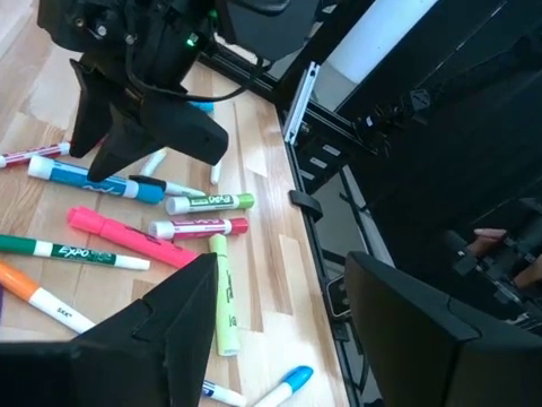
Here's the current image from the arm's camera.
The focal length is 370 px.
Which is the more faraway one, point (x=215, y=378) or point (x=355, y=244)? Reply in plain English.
In terms of distance to the camera, between point (x=215, y=378) and point (x=355, y=244) the larger belongs to point (x=355, y=244).
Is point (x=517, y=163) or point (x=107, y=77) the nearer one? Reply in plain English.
Comparing point (x=517, y=163) with point (x=107, y=77), the nearer to the camera is point (x=107, y=77).
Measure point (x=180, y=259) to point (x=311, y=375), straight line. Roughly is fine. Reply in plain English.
In the real scene, point (x=180, y=259) and point (x=311, y=375) are separated by 167 millimeters, point to point.
